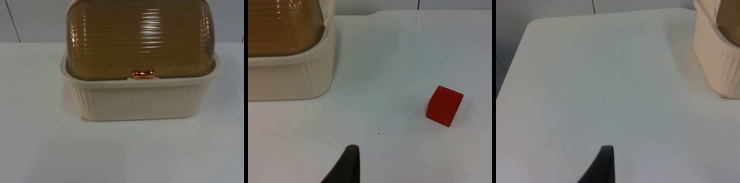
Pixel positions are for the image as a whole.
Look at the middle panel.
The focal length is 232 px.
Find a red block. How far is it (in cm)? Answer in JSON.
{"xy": [444, 105], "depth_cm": 41.9}
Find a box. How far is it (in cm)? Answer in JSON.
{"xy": [290, 76], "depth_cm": 43.9}
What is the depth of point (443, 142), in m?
0.424
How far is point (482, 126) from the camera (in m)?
0.442
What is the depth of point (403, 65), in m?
0.567
